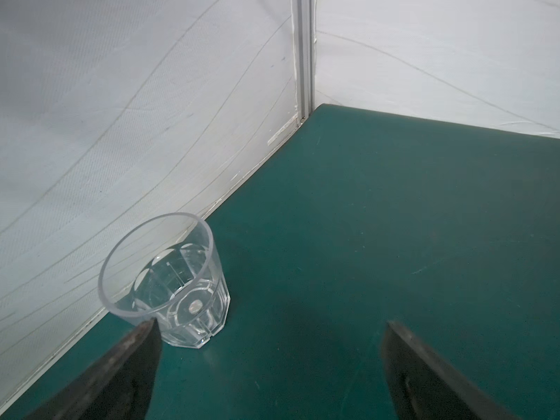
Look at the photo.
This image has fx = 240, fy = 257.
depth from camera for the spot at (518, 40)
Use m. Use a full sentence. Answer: The camera sees the spot at (518, 40) at a depth of 0.312 m.
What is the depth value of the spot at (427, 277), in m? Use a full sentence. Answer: From the lens, the spot at (427, 277) is about 0.231 m away.
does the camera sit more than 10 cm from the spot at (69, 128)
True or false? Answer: true
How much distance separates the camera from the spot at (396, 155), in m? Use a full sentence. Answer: From where the picture was taken, the spot at (396, 155) is about 0.369 m away.
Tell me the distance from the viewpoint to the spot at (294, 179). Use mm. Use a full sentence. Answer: The camera is separated from the spot at (294, 179) by 363 mm.
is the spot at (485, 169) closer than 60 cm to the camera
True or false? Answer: true
